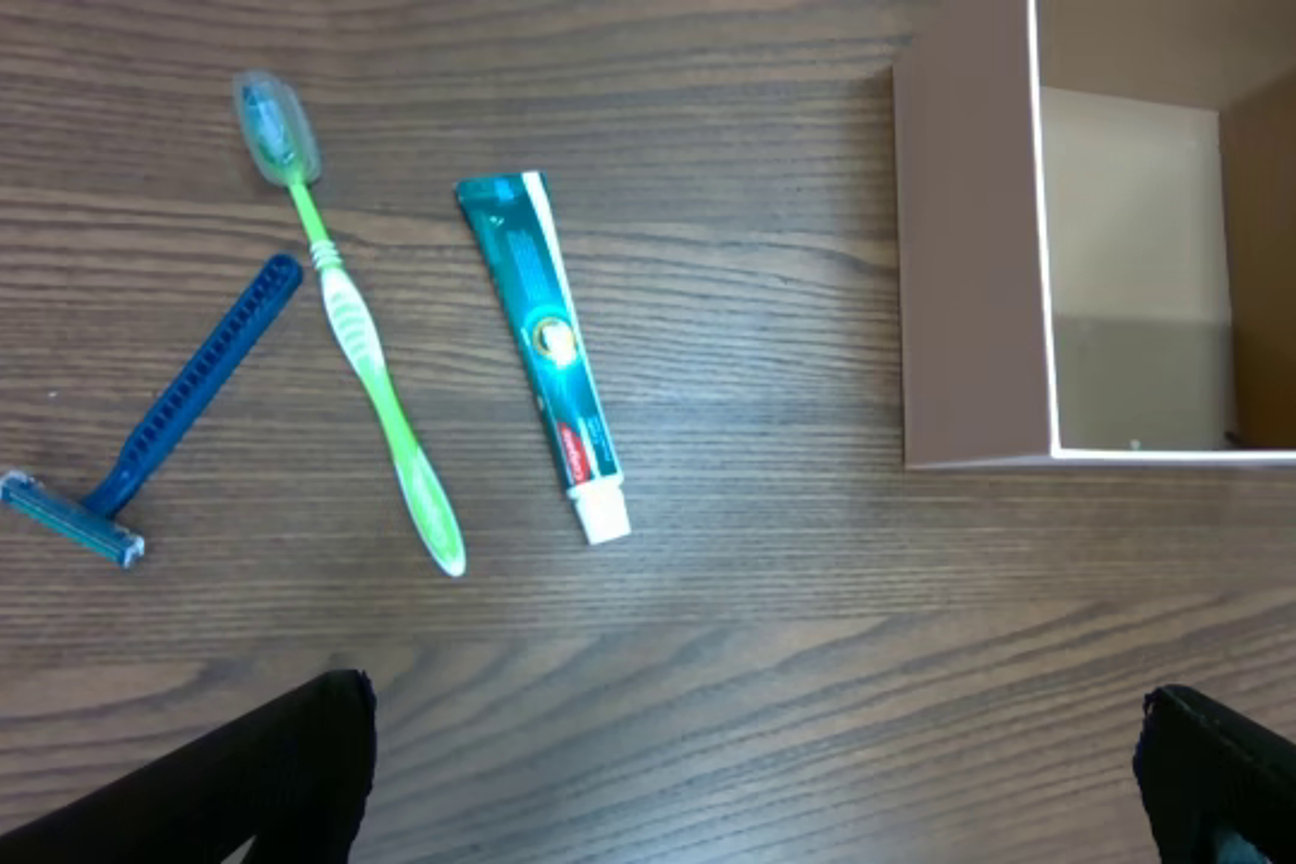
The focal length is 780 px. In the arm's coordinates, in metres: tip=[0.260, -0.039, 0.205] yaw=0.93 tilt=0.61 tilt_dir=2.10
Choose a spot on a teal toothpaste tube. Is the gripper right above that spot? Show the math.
Teal toothpaste tube: pixel (505, 202)
Spot straight below the gripper: (607, 574)
Error right in the picture ≈ -0.043 m
Error up in the picture ≈ 0.140 m
Picture right, in the arm's axes = (cos(yaw), sin(yaw)) = (cos(0.93), sin(0.93)) = (0.598, 0.802)
Picture up, in the arm's axes = (-sin(yaw), cos(yaw)) = (-0.802, 0.598)
Move = error right × picture right + error up × picture up = -0.043 × (0.598, 0.802) + 0.140 × (-0.802, 0.598) = (-0.138, 0.049) m
Target = tip + move = (0.260, -0.039) + (-0.138, 0.049) = (0.122, 0.010) m
Length of the move = √((-0.138)² + 0.049²) = 0.146 m
Lined up (within 0.02 m)? 0.146 ≥ 0.02, so no
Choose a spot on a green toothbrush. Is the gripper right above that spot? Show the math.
Green toothbrush: pixel (274, 128)
Spot straight below the gripper: (607, 574)
Error right in the picture ≈ -0.119 m
Error up in the picture ≈ 0.152 m
Picture right, in the arm's axes = (cos(yaw), sin(yaw)) = (cos(0.93), sin(0.93)) = (0.598, 0.802)
Picture up, in the arm's axes = (-sin(yaw), cos(yaw)) = (-0.802, 0.598)
Move = error right × picture right + error up × picture up = -0.119 × (0.598, 0.802) + 0.152 × (-0.802, 0.598) = (-0.193, -0.005) m
Target = tip + move = (0.260, -0.039) + (-0.193, -0.005) = (0.067, -0.044) m
Length of the move = √((-0.193)² + (-0.005)²) = 0.193 m
Lined up (within 0.02 m)? 0.193 ≥ 0.02, so no
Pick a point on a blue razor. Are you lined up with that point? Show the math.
Blue razor: pixel (82, 519)
Spot straight below the gripper: (607, 574)
Error right in the picture ≈ -0.165 m
Error up in the picture ≈ 0.019 m
Picture right, in the arm's axes = (cos(yaw), sin(yaw)) = (cos(0.93), sin(0.93)) = (0.598, 0.802)
Picture up, in the arm's axes = (-sin(yaw), cos(yaw)) = (-0.802, 0.598)
Move = error right × picture right + error up × picture up = -0.165 × (0.598, 0.802) + 0.019 × (-0.802, 0.598) = (-0.114, -0.121) m
Target = tip + move = (0.260, -0.039) + (-0.114, -0.121) = (0.146, -0.160) m
Length of the move = √((-0.114)² + (-0.121)²) = 0.166 m
Lined up (within 0.02 m)? 0.166 ≥ 0.02, so no
